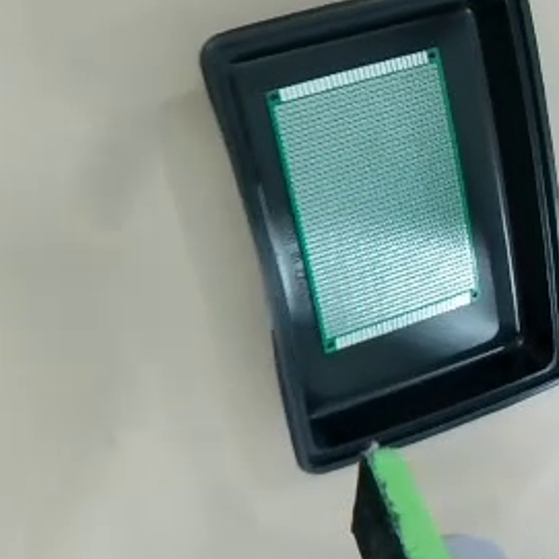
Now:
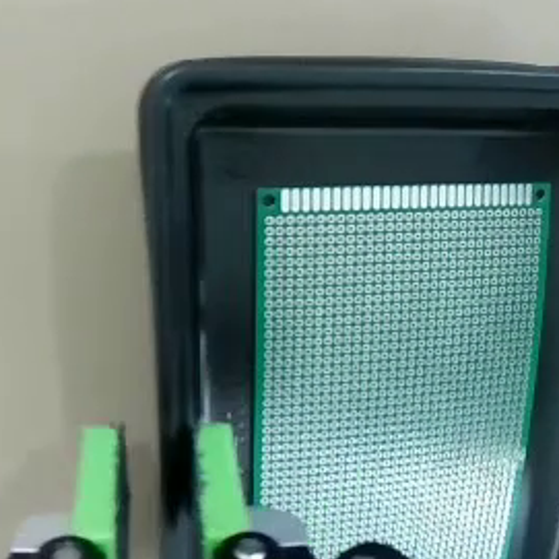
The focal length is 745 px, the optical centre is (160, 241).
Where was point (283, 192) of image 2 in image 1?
[280, 90]
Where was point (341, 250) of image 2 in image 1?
[322, 115]
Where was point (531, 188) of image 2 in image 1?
[426, 53]
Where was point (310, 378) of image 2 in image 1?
[323, 198]
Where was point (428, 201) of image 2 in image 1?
[367, 75]
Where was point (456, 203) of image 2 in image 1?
[384, 72]
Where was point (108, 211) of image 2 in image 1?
[188, 127]
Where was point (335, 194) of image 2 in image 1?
[312, 84]
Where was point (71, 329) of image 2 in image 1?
[182, 197]
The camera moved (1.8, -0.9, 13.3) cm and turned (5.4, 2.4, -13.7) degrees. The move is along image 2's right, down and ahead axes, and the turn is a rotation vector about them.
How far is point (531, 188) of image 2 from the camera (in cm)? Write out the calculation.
Match in image 1: (426, 53)
Lens distortion: too large to triangulate
Estimated depth ~ 17.7 cm
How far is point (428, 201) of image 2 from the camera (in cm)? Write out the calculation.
Match in image 1: (367, 75)
Lens distortion: too large to triangulate
Estimated depth ~ 17.5 cm
